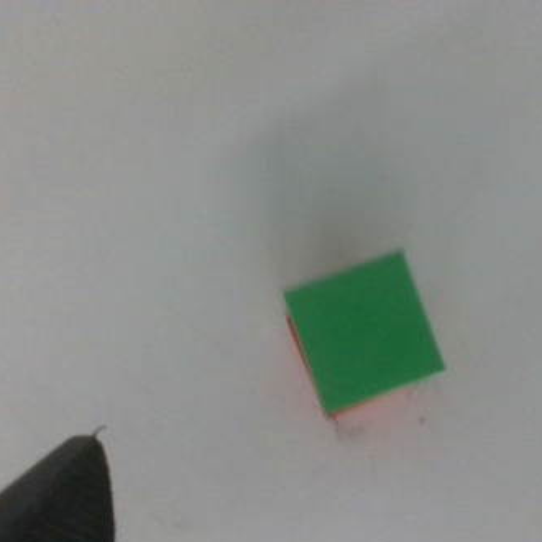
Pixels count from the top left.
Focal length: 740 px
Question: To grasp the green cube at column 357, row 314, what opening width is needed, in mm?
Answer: approx. 47 mm

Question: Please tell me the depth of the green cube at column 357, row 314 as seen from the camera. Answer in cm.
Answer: approx. 28.0 cm

